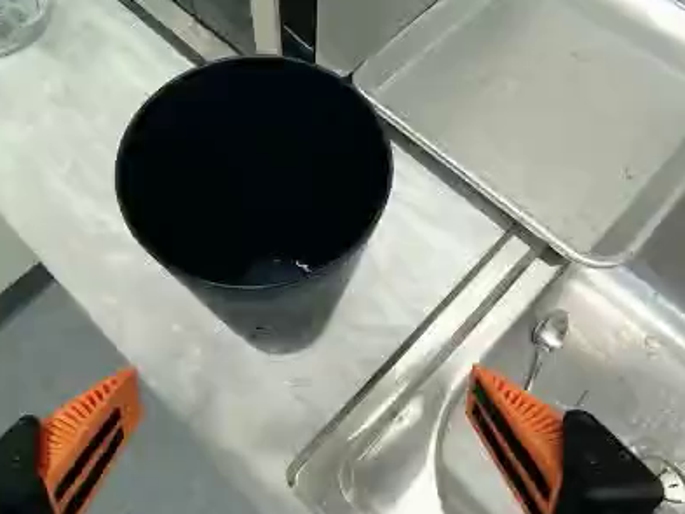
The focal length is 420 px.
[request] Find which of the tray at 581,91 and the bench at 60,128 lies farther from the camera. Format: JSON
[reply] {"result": "tray"}
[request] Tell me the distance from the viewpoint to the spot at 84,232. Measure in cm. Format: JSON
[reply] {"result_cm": 29.2}
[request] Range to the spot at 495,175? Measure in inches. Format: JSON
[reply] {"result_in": 13.3}
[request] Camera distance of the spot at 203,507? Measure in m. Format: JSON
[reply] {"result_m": 0.799}
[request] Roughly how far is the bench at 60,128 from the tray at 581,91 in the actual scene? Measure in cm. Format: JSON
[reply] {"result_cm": 43.4}
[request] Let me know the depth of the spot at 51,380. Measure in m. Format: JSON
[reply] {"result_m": 0.854}
